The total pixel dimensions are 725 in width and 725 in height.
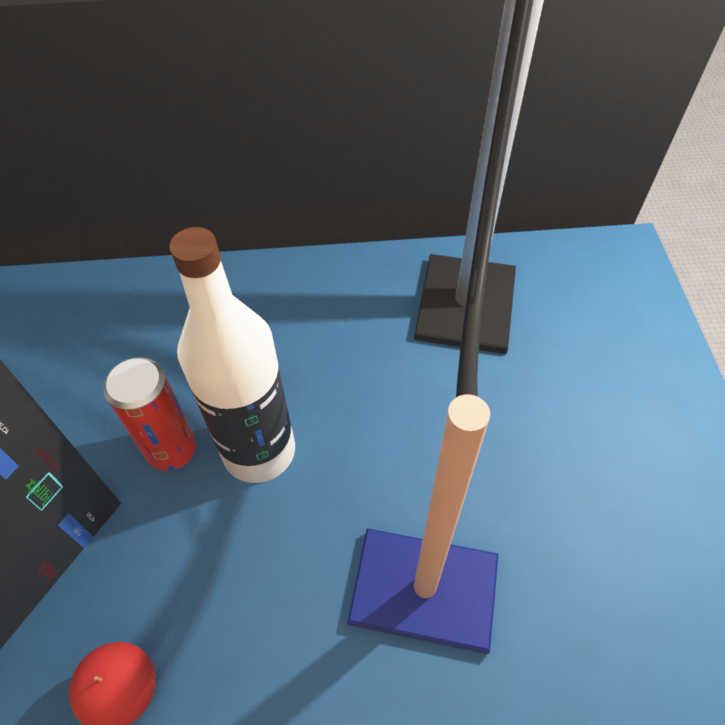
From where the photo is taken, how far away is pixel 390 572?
0.594m

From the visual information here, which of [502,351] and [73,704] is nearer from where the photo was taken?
[73,704]

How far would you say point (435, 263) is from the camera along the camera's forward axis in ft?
2.623

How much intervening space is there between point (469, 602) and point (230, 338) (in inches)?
12.31

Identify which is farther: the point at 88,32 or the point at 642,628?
the point at 88,32

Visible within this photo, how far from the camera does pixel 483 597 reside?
1.906 feet

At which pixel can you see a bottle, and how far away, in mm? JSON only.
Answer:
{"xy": [230, 365], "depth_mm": 497}

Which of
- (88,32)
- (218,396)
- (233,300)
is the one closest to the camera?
(233,300)

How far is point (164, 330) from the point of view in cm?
76.7

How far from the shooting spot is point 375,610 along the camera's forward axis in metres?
0.576

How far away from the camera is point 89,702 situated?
0.500 m

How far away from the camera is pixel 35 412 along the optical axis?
1.598 ft

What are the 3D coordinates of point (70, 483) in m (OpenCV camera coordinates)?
(-0.249, 0.104, 0.562)

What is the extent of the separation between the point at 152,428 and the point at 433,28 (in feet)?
1.585

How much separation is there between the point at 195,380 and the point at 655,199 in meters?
1.872

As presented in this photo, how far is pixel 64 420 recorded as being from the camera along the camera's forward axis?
0.702 metres

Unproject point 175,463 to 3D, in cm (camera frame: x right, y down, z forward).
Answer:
(-18.6, 10.1, 65.5)

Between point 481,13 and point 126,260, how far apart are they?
501mm
